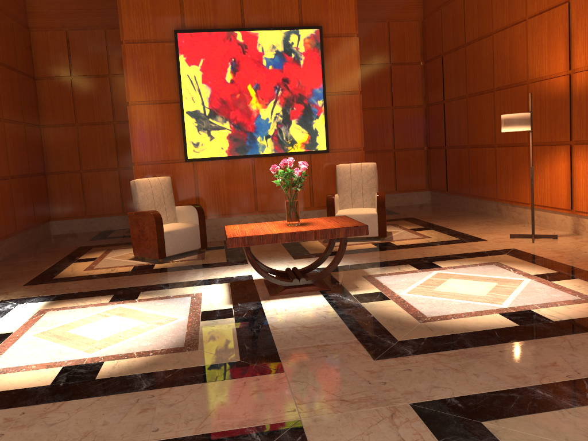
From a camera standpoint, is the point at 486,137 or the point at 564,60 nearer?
the point at 564,60

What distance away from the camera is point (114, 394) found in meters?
2.62

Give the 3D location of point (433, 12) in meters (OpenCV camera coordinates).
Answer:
(2.49, -3.36, 9.10)

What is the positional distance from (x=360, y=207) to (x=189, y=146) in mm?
2430

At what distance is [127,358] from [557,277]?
3401 millimetres

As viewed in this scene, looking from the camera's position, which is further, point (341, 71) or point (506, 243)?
point (341, 71)

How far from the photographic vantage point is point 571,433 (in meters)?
2.02

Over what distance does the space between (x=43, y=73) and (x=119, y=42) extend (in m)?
1.36

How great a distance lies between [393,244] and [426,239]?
0.51 m

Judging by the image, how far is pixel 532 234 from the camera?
19.2 ft

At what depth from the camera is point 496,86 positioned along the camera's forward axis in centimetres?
726

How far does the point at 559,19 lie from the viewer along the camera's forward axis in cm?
588

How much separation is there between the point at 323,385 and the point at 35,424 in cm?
137

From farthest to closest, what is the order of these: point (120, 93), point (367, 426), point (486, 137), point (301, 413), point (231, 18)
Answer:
point (120, 93)
point (486, 137)
point (231, 18)
point (301, 413)
point (367, 426)

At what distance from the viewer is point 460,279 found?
434 centimetres

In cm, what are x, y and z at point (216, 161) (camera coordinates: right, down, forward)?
(-107, -54, 699)

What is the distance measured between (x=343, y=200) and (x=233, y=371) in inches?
166

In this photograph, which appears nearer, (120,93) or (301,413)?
(301,413)

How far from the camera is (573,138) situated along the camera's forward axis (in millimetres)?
5808

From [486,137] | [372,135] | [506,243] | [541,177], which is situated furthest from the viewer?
[372,135]

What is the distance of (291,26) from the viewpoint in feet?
23.0

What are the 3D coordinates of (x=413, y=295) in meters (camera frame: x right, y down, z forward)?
(0.93, 0.75, 3.98)

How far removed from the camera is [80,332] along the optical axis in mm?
3630
